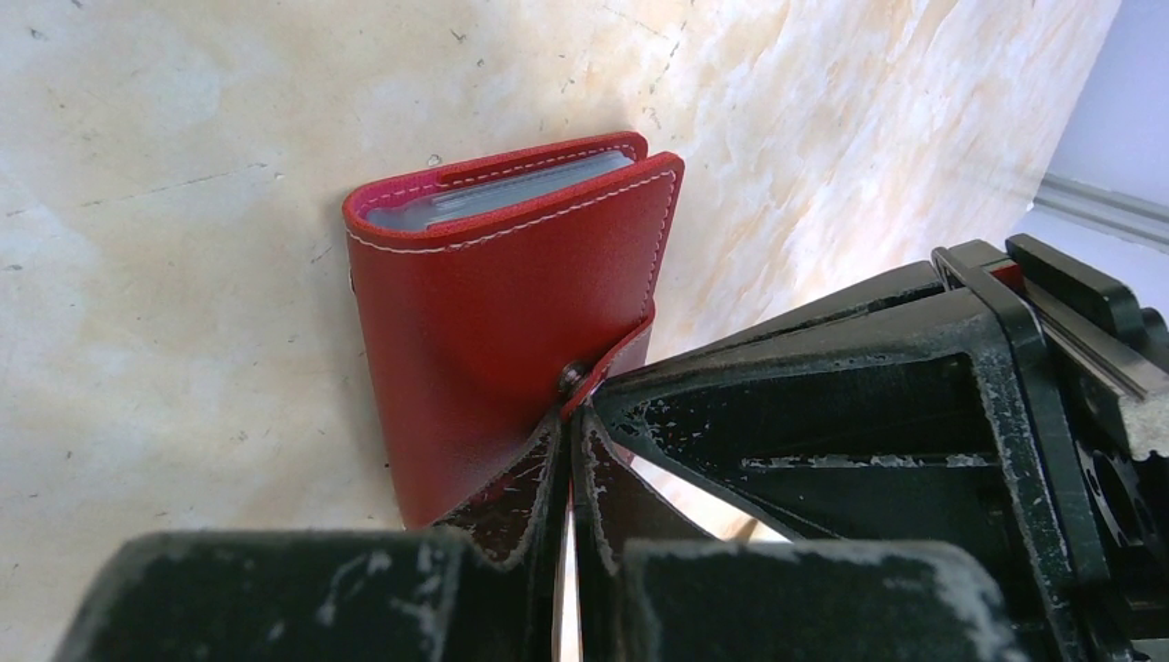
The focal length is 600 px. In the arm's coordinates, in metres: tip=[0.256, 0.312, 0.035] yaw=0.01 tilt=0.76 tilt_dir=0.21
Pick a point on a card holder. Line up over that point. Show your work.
Card holder: at (505, 295)
Spot straight below the gripper: (507, 364)
Error right in the image ≈ -0.016 m
Error up in the image ≈ 0.046 m
Image right, in the arm's axes = (cos(yaw), sin(yaw)) = (cos(0.01), sin(0.01)) = (1.000, 0.010)
Image up, in the arm's axes = (-sin(yaw), cos(yaw)) = (-0.010, 1.000)
Move = error right × image right + error up × image up = -0.016 × (1.000, 0.010) + 0.046 × (-0.010, 1.000) = (-0.016, 0.046) m
Target = tip + move = (0.256, 0.312) + (-0.016, 0.046) = (0.240, 0.358) m
Distance to move = √((-0.016)² + 0.046²) = 0.049 m
Lined up to begin with (within 0.02 m)? 0.049 ≥ 0.02, so no
